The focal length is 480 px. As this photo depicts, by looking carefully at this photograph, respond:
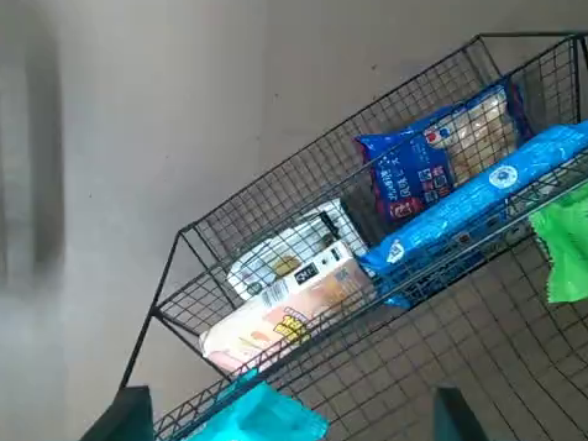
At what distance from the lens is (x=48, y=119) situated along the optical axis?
1.983 ft

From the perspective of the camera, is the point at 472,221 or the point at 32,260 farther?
the point at 32,260

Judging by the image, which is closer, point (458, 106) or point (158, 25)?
point (458, 106)

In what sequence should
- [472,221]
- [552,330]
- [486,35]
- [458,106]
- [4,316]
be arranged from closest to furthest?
[472,221]
[458,106]
[486,35]
[552,330]
[4,316]

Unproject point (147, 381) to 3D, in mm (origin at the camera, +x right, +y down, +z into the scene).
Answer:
(-193, 213, 642)

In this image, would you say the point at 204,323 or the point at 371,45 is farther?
the point at 204,323

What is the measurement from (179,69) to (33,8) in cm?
18.7

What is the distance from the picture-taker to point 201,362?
63.3cm

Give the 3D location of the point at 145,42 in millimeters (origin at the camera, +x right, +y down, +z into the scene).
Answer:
(-177, -213, 584)

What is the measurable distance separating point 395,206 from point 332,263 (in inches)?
7.07

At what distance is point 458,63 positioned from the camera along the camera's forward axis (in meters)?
0.561

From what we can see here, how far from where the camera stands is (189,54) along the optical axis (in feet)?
1.910

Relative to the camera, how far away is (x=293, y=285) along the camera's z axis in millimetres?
412

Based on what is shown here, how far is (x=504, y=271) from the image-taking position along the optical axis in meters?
0.591

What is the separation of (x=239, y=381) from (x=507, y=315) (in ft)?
1.532

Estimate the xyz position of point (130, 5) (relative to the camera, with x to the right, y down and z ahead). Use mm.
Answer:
(-194, -256, 579)

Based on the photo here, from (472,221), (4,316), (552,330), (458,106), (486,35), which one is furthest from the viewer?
(4,316)

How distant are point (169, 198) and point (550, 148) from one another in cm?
43.1

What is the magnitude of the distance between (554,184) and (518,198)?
0.101ft

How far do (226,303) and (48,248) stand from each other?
0.783 ft

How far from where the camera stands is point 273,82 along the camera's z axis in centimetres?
58.0

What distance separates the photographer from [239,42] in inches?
22.69

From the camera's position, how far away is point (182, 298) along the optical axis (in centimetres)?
61.1
